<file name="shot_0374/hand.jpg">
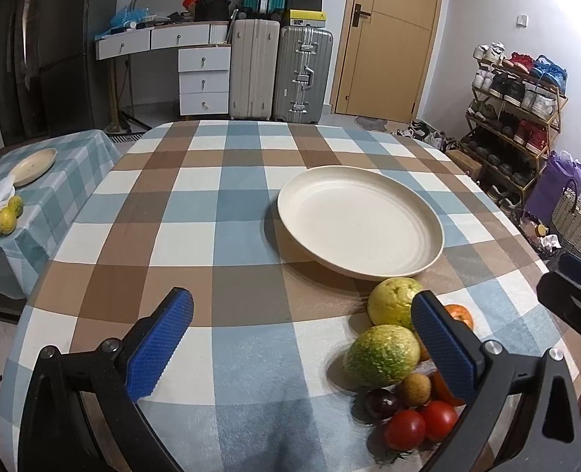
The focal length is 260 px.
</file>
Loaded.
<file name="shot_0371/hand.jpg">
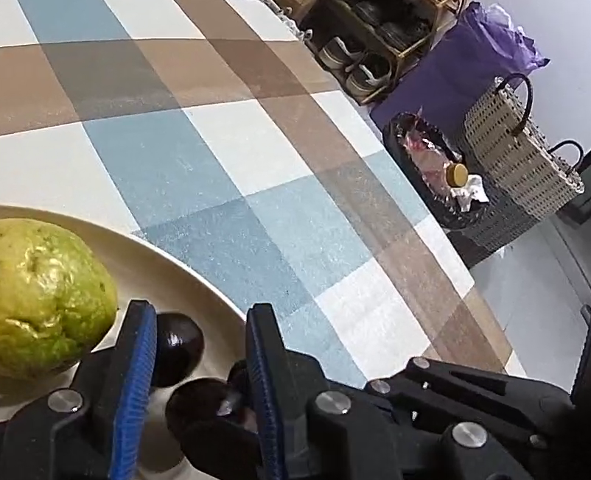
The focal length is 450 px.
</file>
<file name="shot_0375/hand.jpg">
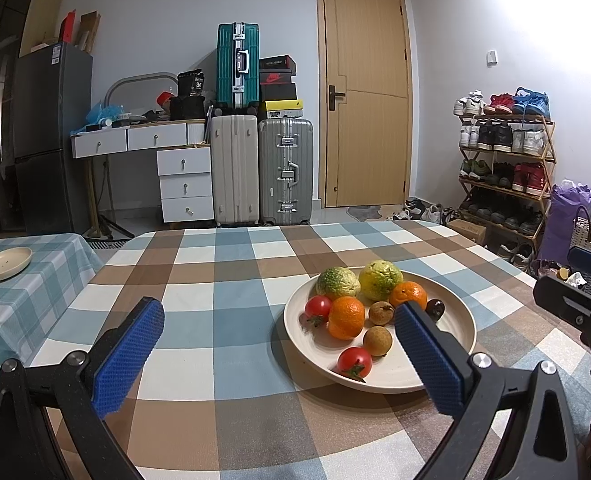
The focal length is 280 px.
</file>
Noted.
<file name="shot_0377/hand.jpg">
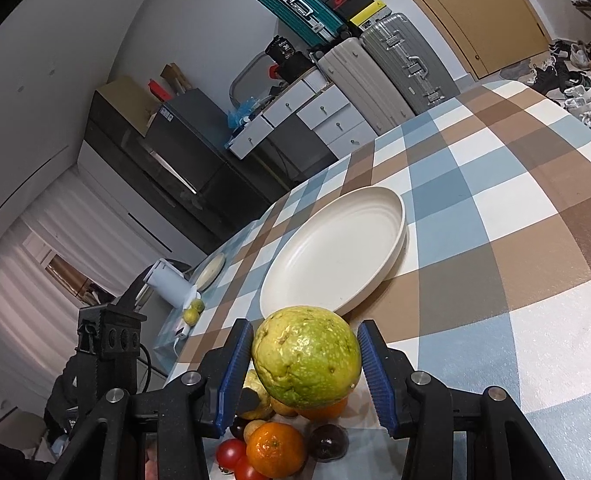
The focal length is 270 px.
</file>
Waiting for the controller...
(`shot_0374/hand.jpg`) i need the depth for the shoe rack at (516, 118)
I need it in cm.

106.4 cm

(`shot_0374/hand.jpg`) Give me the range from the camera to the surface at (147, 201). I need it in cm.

30.2 cm

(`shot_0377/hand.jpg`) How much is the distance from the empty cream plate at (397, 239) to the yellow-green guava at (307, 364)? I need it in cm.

14.8 cm

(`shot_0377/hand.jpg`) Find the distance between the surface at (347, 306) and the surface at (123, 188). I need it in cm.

345.6 cm

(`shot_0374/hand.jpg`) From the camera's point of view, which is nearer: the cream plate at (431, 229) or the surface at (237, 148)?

the cream plate at (431, 229)

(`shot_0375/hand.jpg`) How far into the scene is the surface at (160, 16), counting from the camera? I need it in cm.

148.2 cm

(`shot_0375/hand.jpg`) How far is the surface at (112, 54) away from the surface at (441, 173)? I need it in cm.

301.6 cm

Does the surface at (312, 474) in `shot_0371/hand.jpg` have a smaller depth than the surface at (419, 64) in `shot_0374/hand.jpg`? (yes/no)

yes

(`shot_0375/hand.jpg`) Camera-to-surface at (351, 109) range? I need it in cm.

217.8 cm

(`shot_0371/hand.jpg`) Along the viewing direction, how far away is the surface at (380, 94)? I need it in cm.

148.0 cm

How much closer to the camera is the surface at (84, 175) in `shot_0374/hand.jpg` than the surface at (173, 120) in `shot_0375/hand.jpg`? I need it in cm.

95.1 cm

